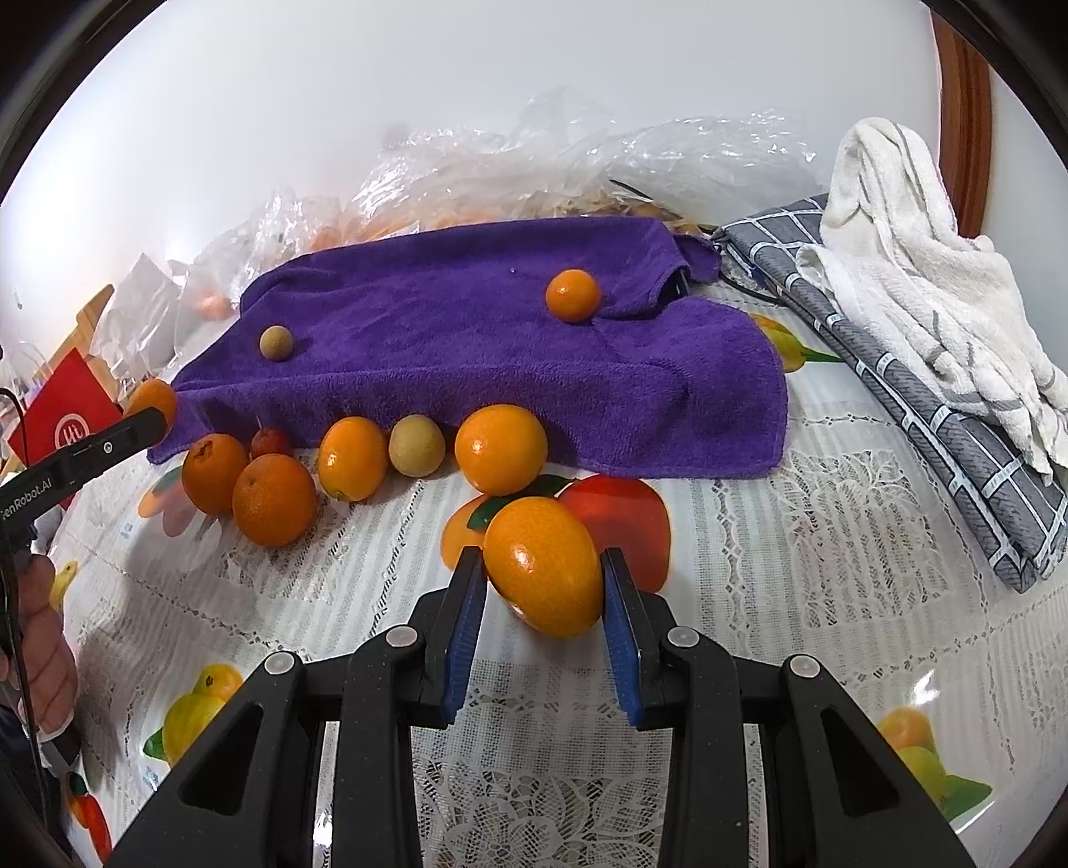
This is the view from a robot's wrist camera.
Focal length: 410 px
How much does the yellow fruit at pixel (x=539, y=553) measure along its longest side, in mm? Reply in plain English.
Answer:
Looks like 40 mm.
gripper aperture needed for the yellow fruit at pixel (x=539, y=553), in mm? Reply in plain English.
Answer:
Approximately 29 mm.
